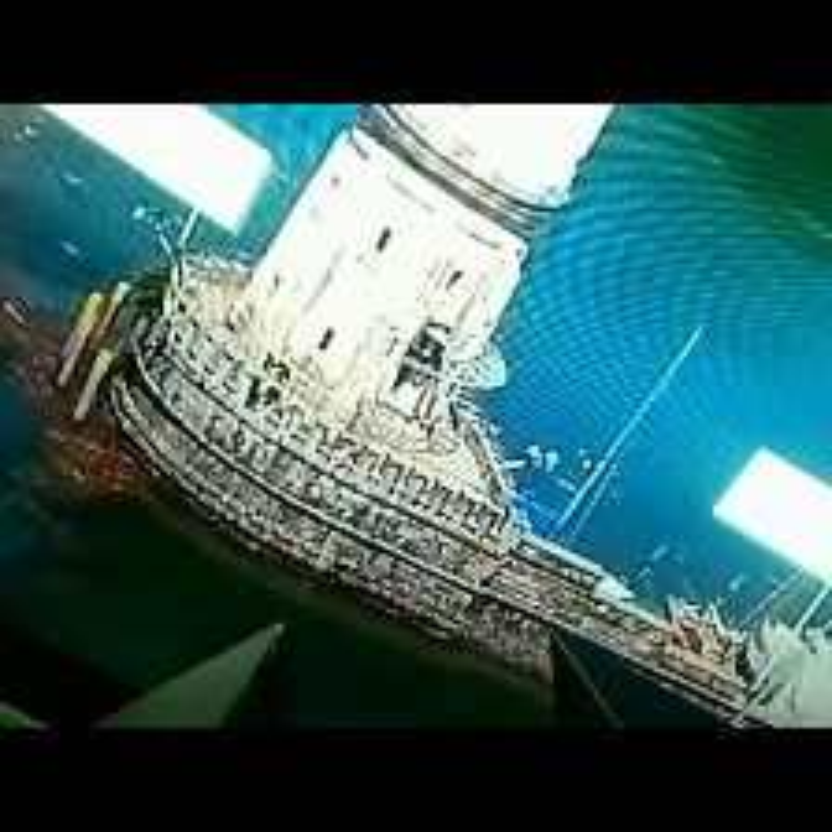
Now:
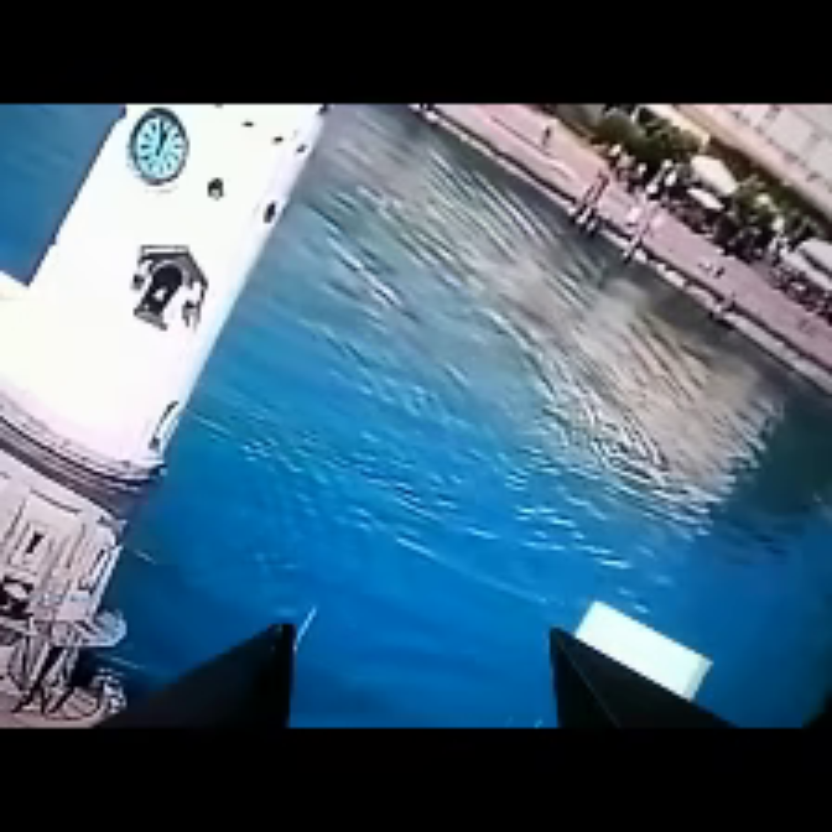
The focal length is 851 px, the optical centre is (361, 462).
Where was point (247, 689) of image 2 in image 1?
on the gripper
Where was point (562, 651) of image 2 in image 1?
on the gripper
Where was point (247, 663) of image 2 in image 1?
on the gripper
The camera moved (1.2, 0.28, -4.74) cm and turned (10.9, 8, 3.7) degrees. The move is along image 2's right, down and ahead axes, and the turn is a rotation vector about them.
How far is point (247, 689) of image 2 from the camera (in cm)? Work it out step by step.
Match in image 1: it moves with the camera, so can't triangulate
Depth by eye ~ 15.8 cm
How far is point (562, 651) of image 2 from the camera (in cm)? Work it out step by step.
Match in image 1: it moves with the camera, so can't triangulate
Depth by eye ~ 17.9 cm
